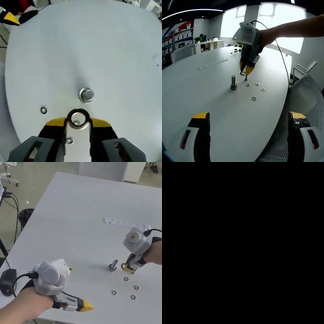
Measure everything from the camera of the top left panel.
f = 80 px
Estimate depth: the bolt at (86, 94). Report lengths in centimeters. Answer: It's 14.0cm away.
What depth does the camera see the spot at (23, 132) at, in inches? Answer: 6.7in.
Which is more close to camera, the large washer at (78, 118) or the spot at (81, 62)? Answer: The large washer at (78, 118).
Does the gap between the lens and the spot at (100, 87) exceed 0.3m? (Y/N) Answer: N
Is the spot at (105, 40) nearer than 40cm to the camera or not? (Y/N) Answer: Y
